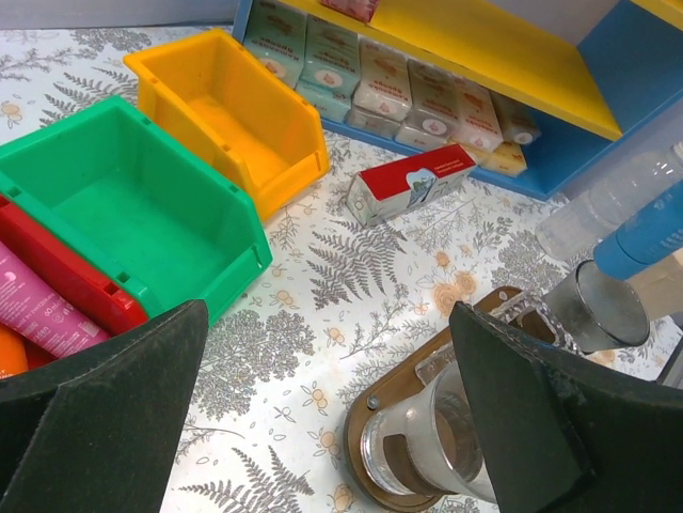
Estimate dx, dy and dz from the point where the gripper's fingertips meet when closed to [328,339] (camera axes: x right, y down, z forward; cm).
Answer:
(-0.3, 5.5, 24.0)

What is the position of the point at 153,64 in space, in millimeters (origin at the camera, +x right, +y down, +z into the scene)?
(-164, -178, 378)

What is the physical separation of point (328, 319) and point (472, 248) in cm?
23.7

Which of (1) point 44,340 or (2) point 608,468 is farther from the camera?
(1) point 44,340

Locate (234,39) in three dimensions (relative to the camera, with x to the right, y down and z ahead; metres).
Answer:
(-0.104, -0.231, 0.435)

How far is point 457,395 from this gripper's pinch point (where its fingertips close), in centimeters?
17.4

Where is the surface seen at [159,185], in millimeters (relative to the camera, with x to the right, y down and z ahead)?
(-153, -66, 366)

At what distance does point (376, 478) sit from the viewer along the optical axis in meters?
0.306

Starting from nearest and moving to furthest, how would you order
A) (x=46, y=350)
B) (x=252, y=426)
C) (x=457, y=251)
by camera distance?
(x=46, y=350) → (x=252, y=426) → (x=457, y=251)

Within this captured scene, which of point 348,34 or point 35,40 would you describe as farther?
point 348,34

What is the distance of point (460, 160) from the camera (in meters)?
0.534

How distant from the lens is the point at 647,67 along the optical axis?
53.5cm

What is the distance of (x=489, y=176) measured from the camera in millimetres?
610

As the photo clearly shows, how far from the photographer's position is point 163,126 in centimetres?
38.5

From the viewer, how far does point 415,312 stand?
1.463 feet

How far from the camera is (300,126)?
0.435 m

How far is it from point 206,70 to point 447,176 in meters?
0.302

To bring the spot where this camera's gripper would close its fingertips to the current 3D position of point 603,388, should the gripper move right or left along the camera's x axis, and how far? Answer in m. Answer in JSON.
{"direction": "right", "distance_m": 0.048}

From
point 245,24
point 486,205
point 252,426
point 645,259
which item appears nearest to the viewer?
point 645,259

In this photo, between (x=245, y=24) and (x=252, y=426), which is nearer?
(x=252, y=426)

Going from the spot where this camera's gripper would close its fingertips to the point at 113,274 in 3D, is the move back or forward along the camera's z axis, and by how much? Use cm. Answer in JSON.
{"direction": "forward", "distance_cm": 11.3}

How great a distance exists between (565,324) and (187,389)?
0.339 metres

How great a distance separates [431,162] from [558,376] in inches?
18.05

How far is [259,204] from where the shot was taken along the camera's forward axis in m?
0.385

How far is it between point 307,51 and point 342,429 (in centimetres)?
40.9

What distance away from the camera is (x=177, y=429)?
12.3 centimetres

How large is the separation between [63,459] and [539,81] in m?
0.600
